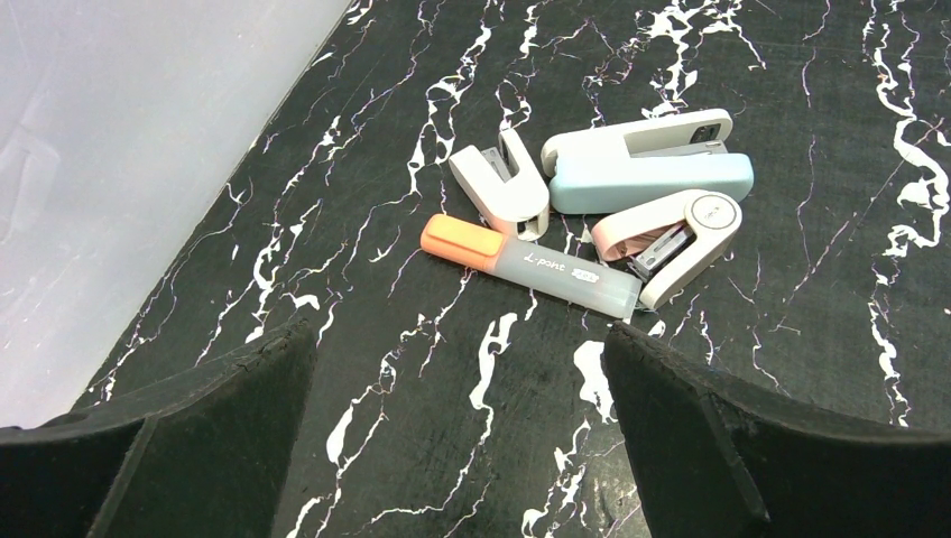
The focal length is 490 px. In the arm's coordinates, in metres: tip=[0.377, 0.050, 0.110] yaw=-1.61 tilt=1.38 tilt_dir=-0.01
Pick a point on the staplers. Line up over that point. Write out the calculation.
Staplers: pixel (639, 168)
Where the gripper would land: (483, 405)
Error right in the picture ~ 0.086 m
Error up in the picture ~ 0.112 m
Picture right, in the arm's axes = (cos(yaw), sin(yaw)) = (cos(-1.61), sin(-1.61)) = (-0.039, -0.999)
Picture up, in the arm's axes = (-sin(yaw), cos(yaw)) = (0.999, -0.039)
Move = error right * picture right + error up * picture up = 0.086 * (-0.039, -0.999) + 0.112 * (0.999, -0.039) = (0.109, -0.090) m
Goal = tip + move = (0.377, 0.050) + (0.109, -0.090) = (0.486, -0.040) m
Distance to move = sqrt(0.109**2 + (-0.090)**2) = 0.141 m
Already lined up (within 0.02 m)? 0.141 >= 0.02, so no
